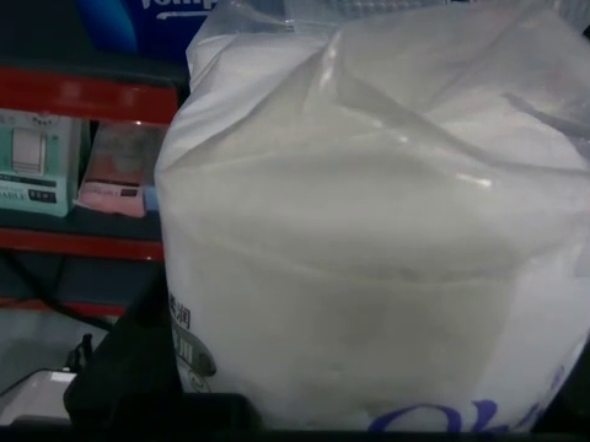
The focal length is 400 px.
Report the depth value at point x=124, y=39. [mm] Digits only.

354

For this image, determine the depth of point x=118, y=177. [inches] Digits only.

29.5

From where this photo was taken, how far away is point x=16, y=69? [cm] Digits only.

35.5

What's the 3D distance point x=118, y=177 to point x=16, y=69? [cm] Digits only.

40.7

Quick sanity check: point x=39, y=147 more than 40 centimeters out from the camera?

yep

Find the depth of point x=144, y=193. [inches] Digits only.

29.2

